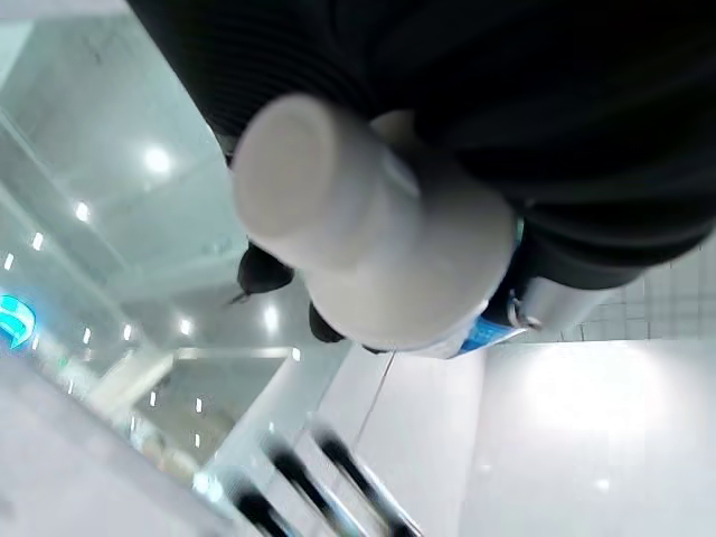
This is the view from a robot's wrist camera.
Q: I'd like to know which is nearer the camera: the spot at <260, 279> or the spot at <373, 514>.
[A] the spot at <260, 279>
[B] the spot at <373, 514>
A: A
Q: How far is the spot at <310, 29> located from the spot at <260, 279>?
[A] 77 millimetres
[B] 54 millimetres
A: A
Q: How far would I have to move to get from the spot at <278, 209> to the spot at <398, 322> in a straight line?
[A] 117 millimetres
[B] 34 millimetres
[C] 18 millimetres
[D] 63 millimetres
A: B
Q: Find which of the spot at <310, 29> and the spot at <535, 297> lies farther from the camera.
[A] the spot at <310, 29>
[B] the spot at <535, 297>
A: B
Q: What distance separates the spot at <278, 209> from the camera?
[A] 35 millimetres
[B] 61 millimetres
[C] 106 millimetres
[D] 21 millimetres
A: B
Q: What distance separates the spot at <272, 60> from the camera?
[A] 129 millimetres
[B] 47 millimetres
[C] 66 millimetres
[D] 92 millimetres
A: C
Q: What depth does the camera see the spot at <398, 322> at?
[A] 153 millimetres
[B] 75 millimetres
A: B
